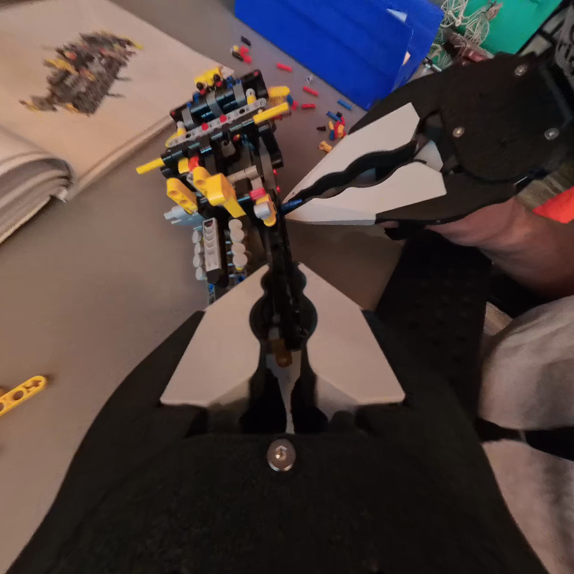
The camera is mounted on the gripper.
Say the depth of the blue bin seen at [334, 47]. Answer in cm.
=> The blue bin seen at [334, 47] is at a depth of 34.7 cm.
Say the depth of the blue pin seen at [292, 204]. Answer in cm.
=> The blue pin seen at [292, 204] is at a depth of 16.9 cm.
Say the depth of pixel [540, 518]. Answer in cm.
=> Pixel [540, 518] is at a depth of 14.8 cm.
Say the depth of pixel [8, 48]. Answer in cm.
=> Pixel [8, 48] is at a depth of 21.7 cm.
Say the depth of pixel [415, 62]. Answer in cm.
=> Pixel [415, 62] is at a depth of 40.6 cm.
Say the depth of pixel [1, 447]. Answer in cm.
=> Pixel [1, 447] is at a depth of 11.7 cm.
